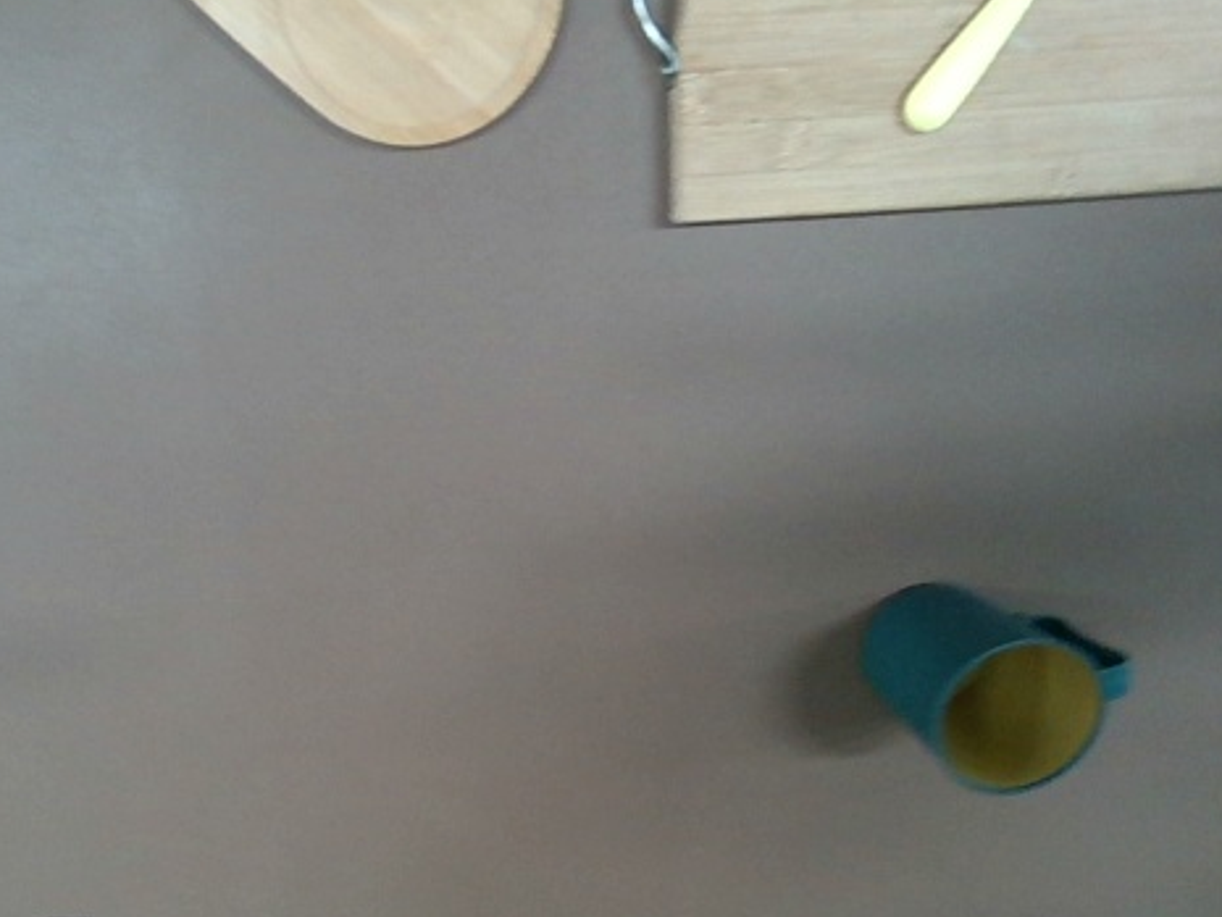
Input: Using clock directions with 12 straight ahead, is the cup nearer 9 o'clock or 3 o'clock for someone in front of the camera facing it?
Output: 9 o'clock
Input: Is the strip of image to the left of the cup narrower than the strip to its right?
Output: No
